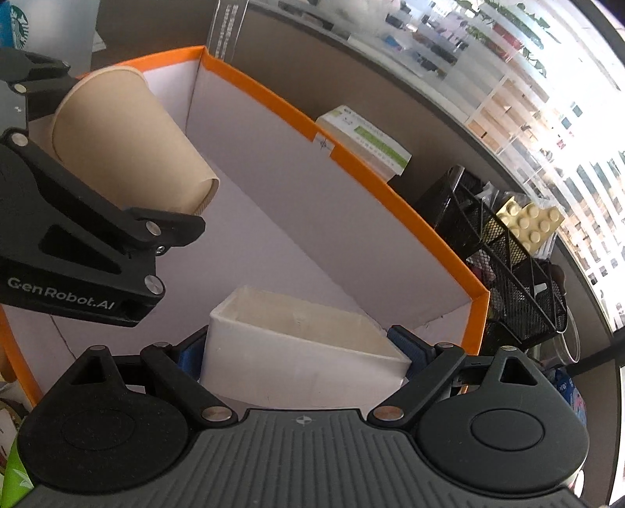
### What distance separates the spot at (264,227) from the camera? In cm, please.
23.4

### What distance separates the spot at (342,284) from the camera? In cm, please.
22.8

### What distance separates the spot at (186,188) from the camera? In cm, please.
12.0

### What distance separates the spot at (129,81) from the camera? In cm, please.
11.3

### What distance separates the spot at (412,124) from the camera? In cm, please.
25.1

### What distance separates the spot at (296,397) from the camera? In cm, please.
9.7

